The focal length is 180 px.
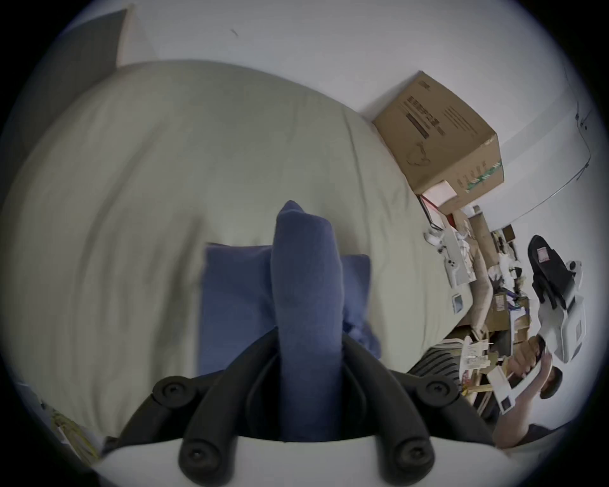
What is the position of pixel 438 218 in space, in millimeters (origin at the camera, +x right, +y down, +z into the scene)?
(678, -129, 746)

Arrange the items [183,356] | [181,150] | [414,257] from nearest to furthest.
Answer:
[183,356] < [181,150] < [414,257]

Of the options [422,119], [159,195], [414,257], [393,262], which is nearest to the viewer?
[159,195]

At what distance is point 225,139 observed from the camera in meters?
0.290

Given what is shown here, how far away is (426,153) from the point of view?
25.08 inches

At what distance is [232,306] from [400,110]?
1.172m

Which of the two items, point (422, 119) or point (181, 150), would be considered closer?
point (181, 150)

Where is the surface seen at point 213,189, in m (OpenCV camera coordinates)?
(-0.137, -0.083, 0.241)

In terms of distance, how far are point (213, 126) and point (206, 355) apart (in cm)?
39.8

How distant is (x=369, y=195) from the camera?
451 millimetres

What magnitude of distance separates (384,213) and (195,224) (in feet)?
1.439

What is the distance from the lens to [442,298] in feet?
1.592

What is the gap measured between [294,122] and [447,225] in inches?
38.80

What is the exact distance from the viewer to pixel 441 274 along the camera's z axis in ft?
1.788

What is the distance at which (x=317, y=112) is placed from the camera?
0.548 metres

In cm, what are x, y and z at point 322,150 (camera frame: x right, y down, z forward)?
(4.5, -24.6, 42.9)

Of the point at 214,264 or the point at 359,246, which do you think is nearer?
the point at 214,264

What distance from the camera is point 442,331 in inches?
16.59

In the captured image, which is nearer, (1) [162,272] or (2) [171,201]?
(1) [162,272]

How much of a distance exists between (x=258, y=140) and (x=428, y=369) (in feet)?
2.221

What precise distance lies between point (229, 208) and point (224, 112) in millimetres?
285

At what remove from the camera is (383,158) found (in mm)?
669

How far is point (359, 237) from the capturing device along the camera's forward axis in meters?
0.357
